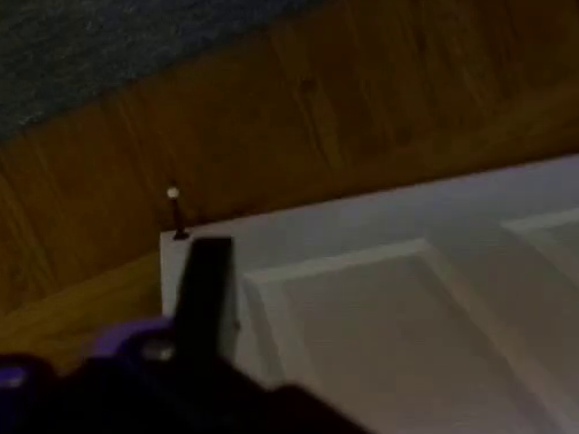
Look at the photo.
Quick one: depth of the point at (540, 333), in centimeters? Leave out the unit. 90.4
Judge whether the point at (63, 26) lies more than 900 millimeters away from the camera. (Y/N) Y
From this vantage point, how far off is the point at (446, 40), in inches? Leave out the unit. 50.9
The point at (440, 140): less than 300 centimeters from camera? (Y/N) Y
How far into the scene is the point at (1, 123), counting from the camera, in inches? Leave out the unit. 48.1
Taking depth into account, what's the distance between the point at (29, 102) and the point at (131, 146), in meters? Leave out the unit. 0.157
